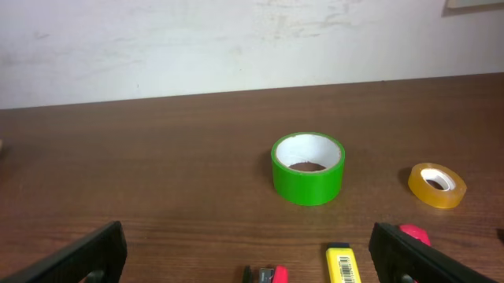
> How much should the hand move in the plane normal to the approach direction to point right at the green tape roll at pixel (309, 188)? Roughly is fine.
right: 3 inches, then down: 4 inches
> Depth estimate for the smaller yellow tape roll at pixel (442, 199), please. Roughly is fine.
about 11 inches
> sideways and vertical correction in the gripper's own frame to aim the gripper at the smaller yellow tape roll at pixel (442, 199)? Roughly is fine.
right: 8 inches, then down: 4 inches
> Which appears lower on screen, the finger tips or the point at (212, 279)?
the point at (212, 279)
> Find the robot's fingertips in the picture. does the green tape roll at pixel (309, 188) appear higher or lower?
higher
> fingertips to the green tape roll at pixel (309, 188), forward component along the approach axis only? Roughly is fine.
about 7 inches
